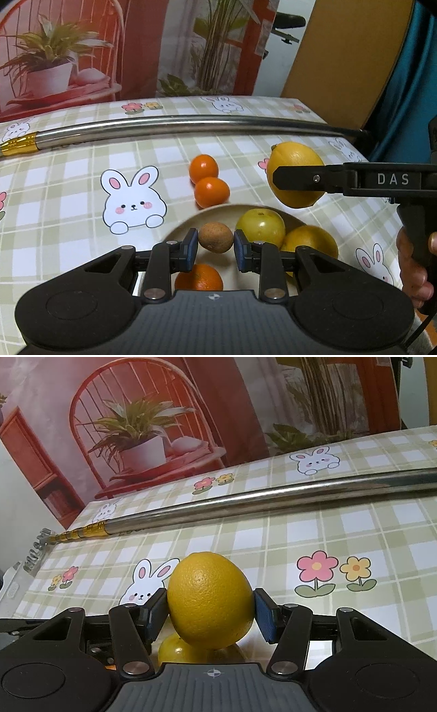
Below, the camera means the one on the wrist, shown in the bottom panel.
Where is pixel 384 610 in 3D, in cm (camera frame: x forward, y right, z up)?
(18.1, 14.8, -6.7)

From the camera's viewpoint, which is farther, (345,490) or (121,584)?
(121,584)

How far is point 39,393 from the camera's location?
1.843 feet

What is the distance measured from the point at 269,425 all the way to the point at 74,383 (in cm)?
58.3

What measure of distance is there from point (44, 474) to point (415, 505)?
1.07m

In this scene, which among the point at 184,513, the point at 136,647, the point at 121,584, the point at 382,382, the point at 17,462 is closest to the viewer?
the point at 136,647

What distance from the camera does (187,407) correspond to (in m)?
0.61

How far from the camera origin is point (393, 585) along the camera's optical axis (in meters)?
0.19

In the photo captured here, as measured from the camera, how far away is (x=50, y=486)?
2.675 feet

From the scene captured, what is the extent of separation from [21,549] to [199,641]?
1.62m

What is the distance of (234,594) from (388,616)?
15.8cm

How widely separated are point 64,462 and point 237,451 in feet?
1.96

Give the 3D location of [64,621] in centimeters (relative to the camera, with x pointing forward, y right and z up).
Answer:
(7.0, -5.2, -3.0)

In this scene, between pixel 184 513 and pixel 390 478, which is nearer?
pixel 390 478

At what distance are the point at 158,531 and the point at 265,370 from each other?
468mm

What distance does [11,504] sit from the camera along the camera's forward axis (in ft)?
3.57

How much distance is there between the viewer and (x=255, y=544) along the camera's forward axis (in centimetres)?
30.9

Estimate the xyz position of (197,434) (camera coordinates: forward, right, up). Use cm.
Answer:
(66.5, -5.7, 27.9)

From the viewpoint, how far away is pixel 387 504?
0.26 meters

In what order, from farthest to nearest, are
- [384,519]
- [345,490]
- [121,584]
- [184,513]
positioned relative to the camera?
[184,513] → [121,584] → [345,490] → [384,519]

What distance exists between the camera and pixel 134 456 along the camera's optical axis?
0.72m

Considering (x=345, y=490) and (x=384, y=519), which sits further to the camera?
(x=345, y=490)

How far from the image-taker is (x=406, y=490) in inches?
9.83
